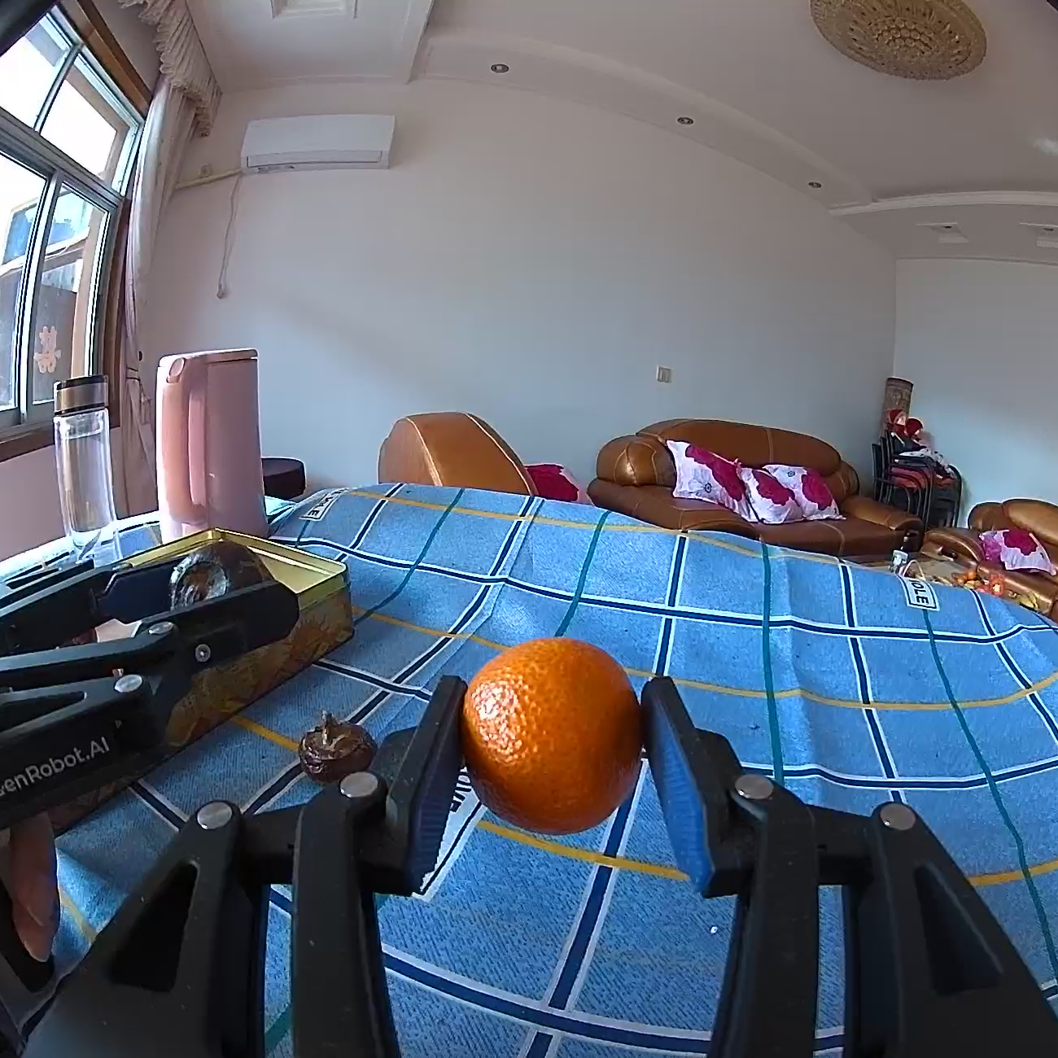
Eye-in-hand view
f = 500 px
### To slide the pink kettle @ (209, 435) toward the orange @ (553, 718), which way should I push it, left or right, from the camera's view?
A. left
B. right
B.

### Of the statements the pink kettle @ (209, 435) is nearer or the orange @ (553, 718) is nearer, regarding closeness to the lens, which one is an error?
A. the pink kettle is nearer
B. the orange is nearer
A.

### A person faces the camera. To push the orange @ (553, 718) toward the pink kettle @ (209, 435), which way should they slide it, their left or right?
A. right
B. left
A.

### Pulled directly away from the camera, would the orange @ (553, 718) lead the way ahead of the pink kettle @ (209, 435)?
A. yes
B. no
B.

